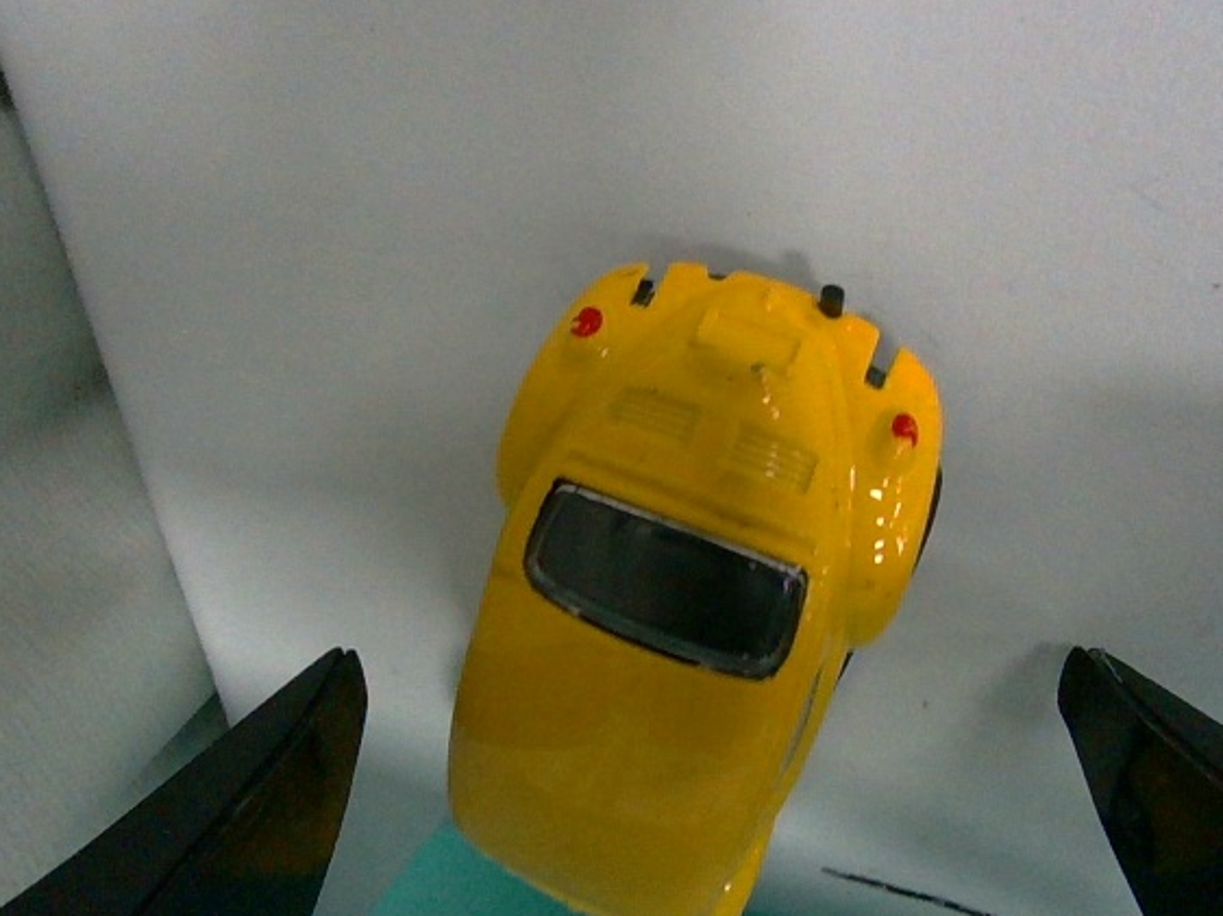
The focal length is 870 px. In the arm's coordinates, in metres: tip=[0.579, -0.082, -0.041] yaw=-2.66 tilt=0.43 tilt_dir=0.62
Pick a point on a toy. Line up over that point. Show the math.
Toy: pixel (690, 610)
Spot straight below the gripper: (697, 654)
Gap right in the image: about 0.003 m
Gap up in the image: about 0.021 m
Image right, in the arm's axes = (cos(yaw), sin(yaw)) = (cos(-2.66), sin(-2.66)) = (-0.886, -0.463)
Image up, in the arm's axes = (-sin(yaw), cos(yaw)) = (0.463, -0.886)
Move = gap right * image right + gap up * image up = 0.003 * (-0.886, -0.463) + 0.021 * (0.463, -0.886) = (0.007, -0.020) m
Goal = tip + move = (0.579, -0.082) + (0.007, -0.020) = (0.586, -0.102) m
Distance to move = sqrt(0.007^2 + (-0.020)^2) = 0.021 m
Lined up before moving (within 0.02 m)? 0.021 >= 0.02, so no
